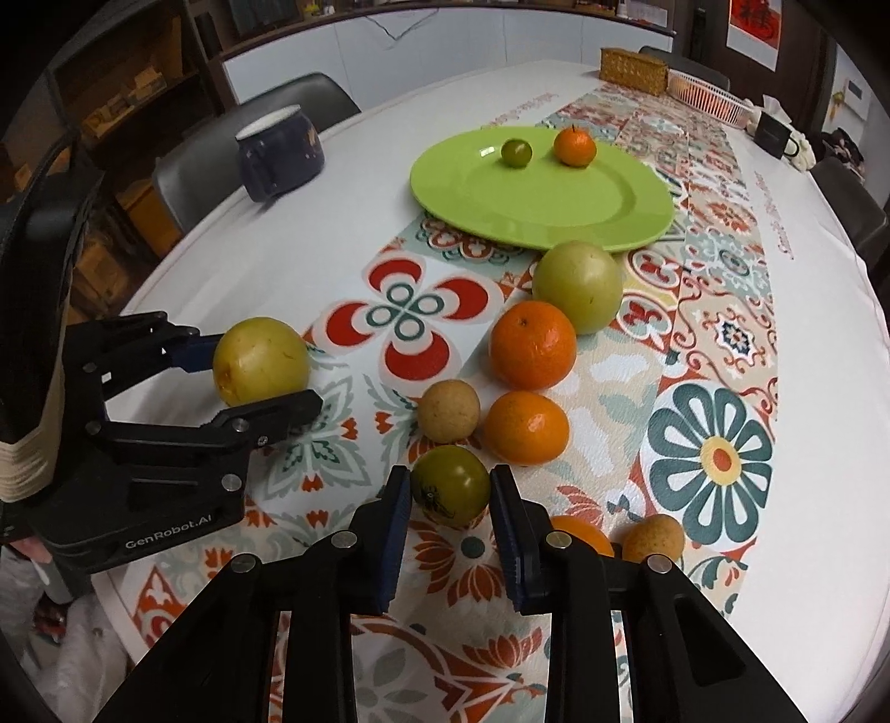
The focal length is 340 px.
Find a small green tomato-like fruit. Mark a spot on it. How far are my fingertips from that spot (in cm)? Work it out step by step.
Where the fingertips would meet: pixel (452, 477), depth ≈ 12.9 cm
Small green tomato-like fruit: pixel (450, 485), depth ≈ 10.8 cm
Forward = object depth - fingertip depth = 10.8 - 12.9 = -2.1 cm
Right of the fingertips ≈ -0.1 cm
Down from the fingertips ≈ -0.3 cm
Total distance = √(forward² + right² + down²) = √((-2.1)² + (-0.1)² + (-0.3)²) = 2.1 cm
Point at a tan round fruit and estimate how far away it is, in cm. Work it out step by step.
Position in the image: (448, 411)
Edges: (416, 411), (480, 411)
Size in the image = 480 - 416 = 64 px
Physical size ≈ 2.8 cm
Depth = focal length · physical size / size in the image = 340 · 2.8 / 64 = 14.9 cm
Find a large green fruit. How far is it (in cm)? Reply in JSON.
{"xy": [578, 286], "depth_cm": 15.1}
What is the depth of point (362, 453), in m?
0.16
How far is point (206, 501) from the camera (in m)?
0.08
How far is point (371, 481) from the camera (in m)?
0.15
